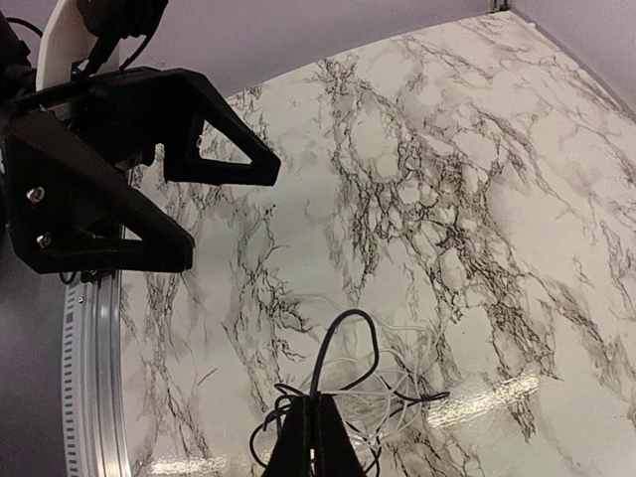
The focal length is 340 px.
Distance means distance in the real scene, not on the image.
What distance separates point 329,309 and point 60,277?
0.44 m

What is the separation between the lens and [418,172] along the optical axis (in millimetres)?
343

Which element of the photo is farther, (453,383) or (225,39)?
(225,39)

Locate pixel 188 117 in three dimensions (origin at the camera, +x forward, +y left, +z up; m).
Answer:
(0.175, 0.068, 0.065)

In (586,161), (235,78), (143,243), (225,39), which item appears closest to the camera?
(143,243)

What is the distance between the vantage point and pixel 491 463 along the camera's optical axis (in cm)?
20.0

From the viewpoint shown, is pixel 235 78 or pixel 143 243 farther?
pixel 235 78

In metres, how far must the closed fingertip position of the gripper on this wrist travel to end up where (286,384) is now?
0.20

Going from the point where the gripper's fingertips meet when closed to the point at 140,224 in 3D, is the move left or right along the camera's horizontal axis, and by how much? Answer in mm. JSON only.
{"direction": "left", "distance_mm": 56}

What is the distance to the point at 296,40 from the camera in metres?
0.51

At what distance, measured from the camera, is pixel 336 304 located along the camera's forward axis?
30.4 centimetres

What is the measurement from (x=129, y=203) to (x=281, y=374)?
23.3 cm

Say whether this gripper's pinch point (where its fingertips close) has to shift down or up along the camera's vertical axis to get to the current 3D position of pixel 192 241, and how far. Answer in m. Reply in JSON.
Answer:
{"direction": "up", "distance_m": 0.050}

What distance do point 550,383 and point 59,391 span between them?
564mm

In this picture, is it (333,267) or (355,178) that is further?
(355,178)

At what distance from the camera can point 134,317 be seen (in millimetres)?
363

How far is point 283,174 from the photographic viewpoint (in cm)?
39.5

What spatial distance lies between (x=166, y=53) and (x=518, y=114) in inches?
20.70

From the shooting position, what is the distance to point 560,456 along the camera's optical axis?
0.18 m

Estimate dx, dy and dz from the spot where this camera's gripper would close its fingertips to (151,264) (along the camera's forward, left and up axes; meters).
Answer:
(0.017, 0.056, 0.042)

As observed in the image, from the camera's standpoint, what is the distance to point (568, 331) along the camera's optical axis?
0.23 m

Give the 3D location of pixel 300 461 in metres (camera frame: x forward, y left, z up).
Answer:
(0.061, 0.002, -0.047)

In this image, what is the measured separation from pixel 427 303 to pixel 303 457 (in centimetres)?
23.9

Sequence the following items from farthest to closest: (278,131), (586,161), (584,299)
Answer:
(278,131)
(586,161)
(584,299)

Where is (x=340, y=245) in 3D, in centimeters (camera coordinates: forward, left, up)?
(33.0, -2.9, -1.0)

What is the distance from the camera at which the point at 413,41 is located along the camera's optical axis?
1.492ft

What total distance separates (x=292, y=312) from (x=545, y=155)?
0.32 meters
